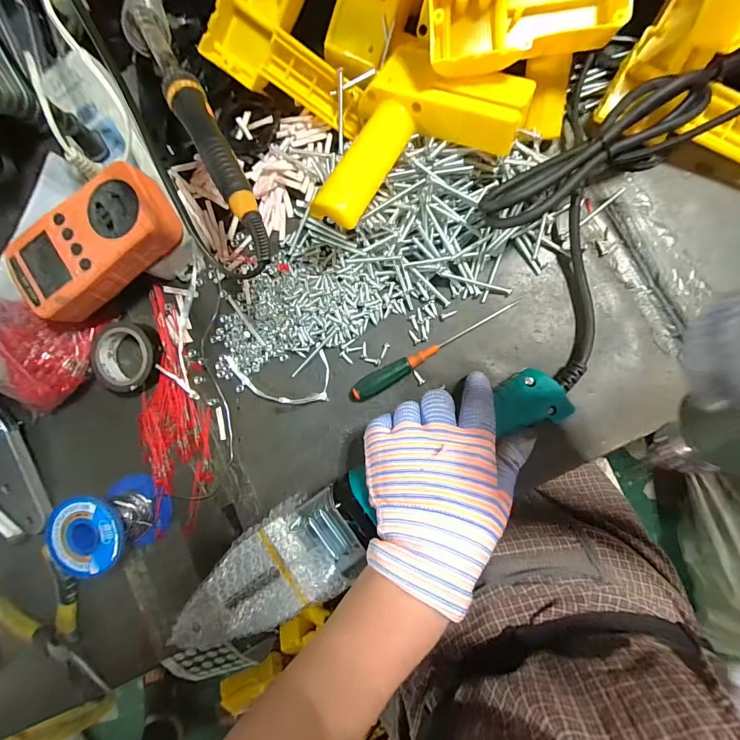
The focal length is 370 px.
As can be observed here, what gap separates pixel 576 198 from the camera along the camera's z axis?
268mm

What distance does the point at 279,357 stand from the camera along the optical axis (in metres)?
0.323

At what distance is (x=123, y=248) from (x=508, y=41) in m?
0.300

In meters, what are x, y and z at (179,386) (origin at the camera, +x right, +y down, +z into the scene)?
(-0.168, 0.015, 0.331)

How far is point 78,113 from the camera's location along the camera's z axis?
1.047ft

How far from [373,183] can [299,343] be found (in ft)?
0.448

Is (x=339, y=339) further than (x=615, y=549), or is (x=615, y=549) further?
(x=615, y=549)

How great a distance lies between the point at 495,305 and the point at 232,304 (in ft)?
0.728

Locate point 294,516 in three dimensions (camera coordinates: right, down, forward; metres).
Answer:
(-0.059, 0.114, 0.291)

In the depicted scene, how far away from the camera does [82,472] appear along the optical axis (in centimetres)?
38.9

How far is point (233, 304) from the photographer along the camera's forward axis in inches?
12.86

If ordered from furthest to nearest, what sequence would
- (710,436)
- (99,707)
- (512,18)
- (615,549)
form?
(99,707) > (615,549) > (512,18) > (710,436)

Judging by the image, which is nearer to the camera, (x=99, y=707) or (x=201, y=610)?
(x=201, y=610)

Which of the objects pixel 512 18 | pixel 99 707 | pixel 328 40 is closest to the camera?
pixel 512 18

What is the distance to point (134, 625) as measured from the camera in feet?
1.141

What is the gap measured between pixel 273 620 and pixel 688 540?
3.472 ft

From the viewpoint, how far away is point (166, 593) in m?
0.344

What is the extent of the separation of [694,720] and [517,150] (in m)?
0.344

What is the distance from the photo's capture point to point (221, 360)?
33.0 cm

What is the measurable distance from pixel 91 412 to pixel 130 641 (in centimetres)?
22.0

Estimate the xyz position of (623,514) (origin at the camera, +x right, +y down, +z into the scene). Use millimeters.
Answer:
(281, 160, 415)

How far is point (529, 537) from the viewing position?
0.370m

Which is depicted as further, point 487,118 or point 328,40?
point 328,40
